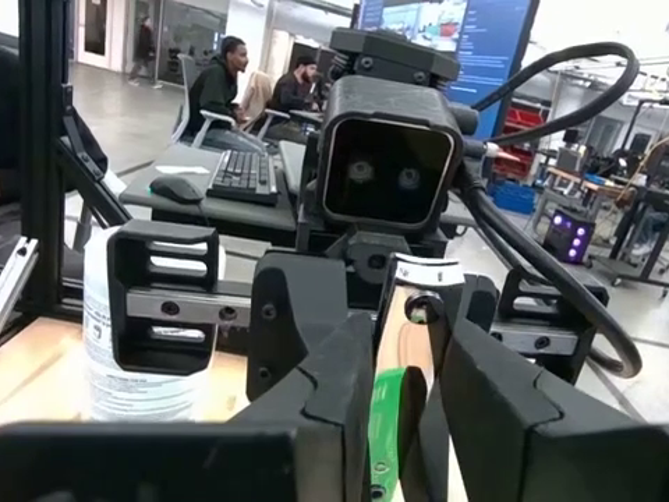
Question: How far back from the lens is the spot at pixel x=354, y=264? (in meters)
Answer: 0.172

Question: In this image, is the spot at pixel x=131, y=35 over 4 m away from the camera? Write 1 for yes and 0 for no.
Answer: 1

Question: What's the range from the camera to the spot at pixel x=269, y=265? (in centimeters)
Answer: 14.7

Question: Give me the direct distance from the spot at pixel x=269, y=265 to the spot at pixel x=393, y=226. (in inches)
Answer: 2.3

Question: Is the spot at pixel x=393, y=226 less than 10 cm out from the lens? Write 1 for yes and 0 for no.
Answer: 0

